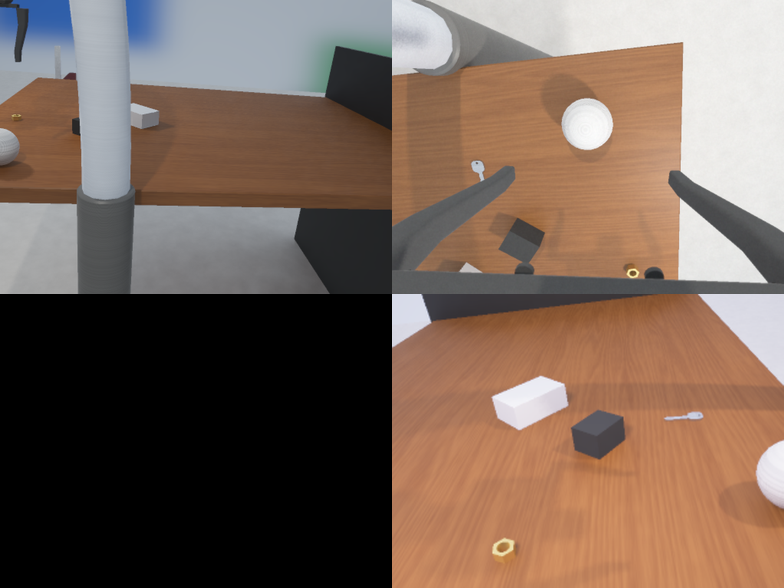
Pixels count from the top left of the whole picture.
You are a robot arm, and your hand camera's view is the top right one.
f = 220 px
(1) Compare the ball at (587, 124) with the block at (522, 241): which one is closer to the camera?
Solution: ball
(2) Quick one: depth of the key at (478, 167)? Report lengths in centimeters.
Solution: 35.4
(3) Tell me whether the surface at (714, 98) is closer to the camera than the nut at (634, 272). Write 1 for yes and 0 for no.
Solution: 0
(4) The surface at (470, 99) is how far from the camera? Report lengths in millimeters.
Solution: 326
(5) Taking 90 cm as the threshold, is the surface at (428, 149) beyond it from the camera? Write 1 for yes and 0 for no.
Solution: 0
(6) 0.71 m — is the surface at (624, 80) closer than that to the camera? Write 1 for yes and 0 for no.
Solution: 1
